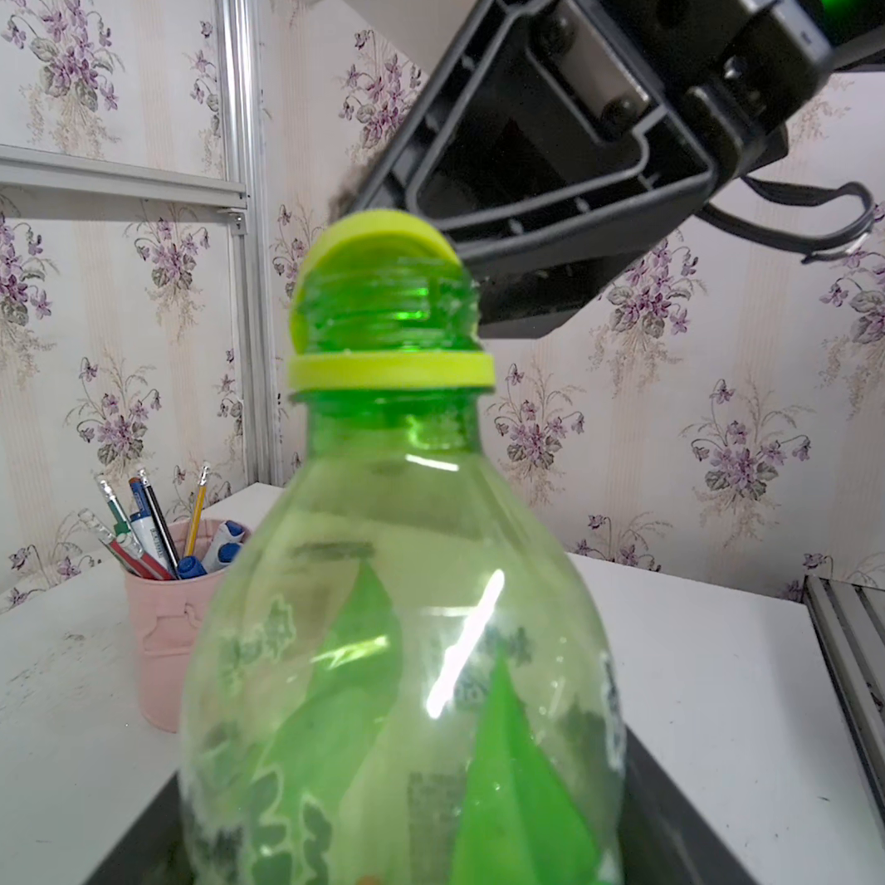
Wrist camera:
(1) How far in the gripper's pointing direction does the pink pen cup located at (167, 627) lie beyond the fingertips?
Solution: 217 mm.
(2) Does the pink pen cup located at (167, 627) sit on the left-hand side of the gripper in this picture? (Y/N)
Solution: Y
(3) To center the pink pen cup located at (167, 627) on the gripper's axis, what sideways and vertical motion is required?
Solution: 170 mm left and 193 mm down.
